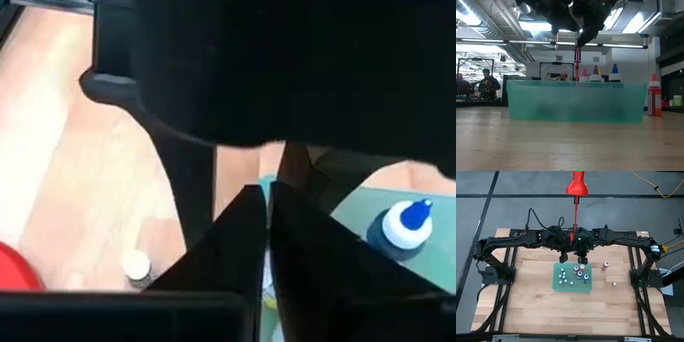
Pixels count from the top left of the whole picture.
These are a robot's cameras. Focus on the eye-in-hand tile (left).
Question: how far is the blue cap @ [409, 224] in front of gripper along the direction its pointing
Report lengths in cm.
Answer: 13.8cm along the approach axis.

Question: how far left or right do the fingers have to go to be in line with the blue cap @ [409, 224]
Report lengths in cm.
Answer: 10.3cm to the right, more or less.

